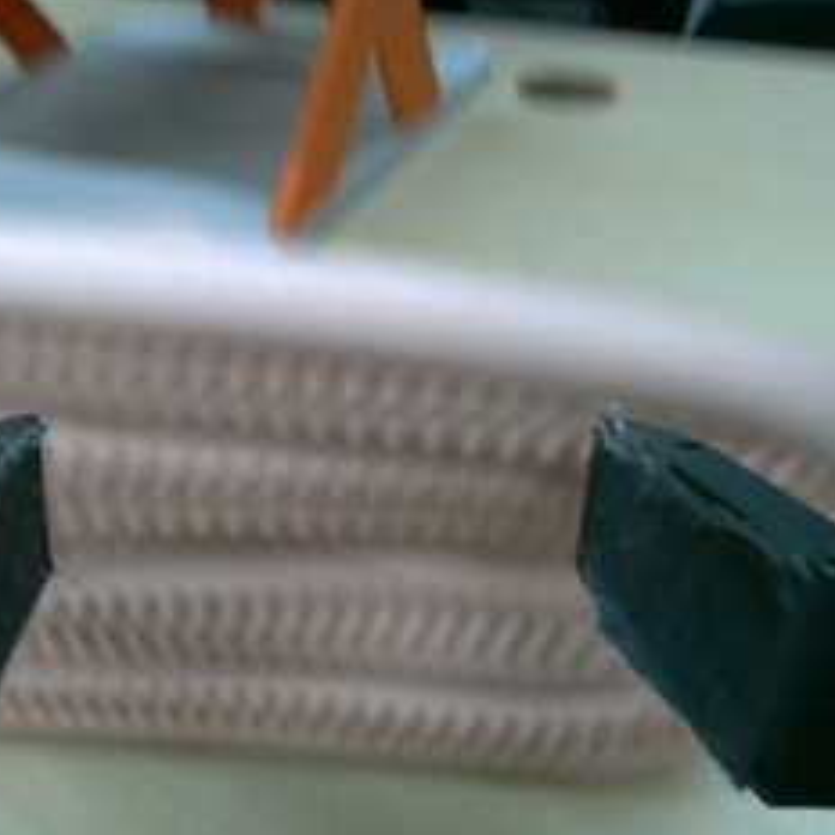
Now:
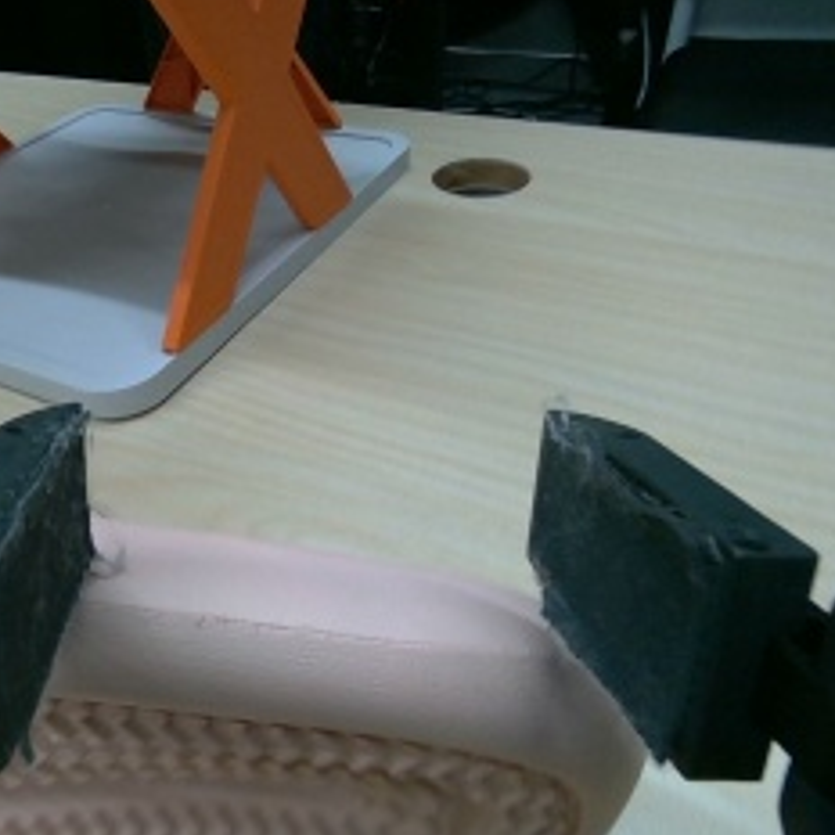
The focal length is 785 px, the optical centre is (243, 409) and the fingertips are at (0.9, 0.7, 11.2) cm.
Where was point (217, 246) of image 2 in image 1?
[328, 125]
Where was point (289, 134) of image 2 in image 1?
[399, 16]
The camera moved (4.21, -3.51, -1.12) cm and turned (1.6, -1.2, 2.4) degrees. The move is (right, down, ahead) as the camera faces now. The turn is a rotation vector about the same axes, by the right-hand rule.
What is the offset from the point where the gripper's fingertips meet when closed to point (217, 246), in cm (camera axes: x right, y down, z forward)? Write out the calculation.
Same point in image 1: (328, 125)
Lens distortion: small
Without the rotation = (328, 125) rotated by (-1.6, 1.2, -2.4) degrees = (332, 145)
Shift in x = 332 - 217 = 115 px
Pixels from centre = 332 - 243 = 89 px
Depth = (focal length * move right - pixels from centre * move ahead) / shift = (785 * 4.21 - 89 * (-1.12)) / 115 = (3304.85 - (-99.68)) / 115 = 3404.53 / 115 = 29.6 cm
Right of the camera = (x - centre x) * depth / focal length = (217 - 243) * 29.6 / 785 = -1.0 cm
Down from the camera = (y - centre y) * depth / focal length = (246 - 409) * 29.6 / 785 = -6.1 cm
Offset = (right, down, depth) - fingertips = (-1.0, -6.1, 29.6) - (0.9, 0.7, 11.2) = (-1.9, -6.8, 18.4) cm
Between the fingers? no
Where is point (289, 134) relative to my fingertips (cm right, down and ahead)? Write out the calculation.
Same point in image 1: (399, 16)
Lens distortion: small
Without the rotation = (399, 16) rotated by (-1.6, 1.2, -2.4) degrees = (398, 35)
Shift in x = 398 - 289 = 109 px
Pixels from centre = 398 - 243 = 155 px
Depth = (focal length * move right - pixels from centre * move ahead) / shift = (785 * 4.21 - 155 * (-1.12)) / 109 = (3304.85 - (-173.6)) / 109 = 3478.45 / 109 = 31.9 cm
Right of the camera = (x - centre x) * depth / focal length = (289 - 243) * 31.9 / 785 = 1.9 cm
Down from the camera = (y - centre y) * depth / focal length = (134 - 409) * 31.9 / 785 = -11.2 cm
Offset = (right, down, depth) - fingertips = (1.9, -11.2, 31.9) - (0.9, 0.7, 11.2) = (1.0, -11.9, 20.7) cm
Between the fingers? no
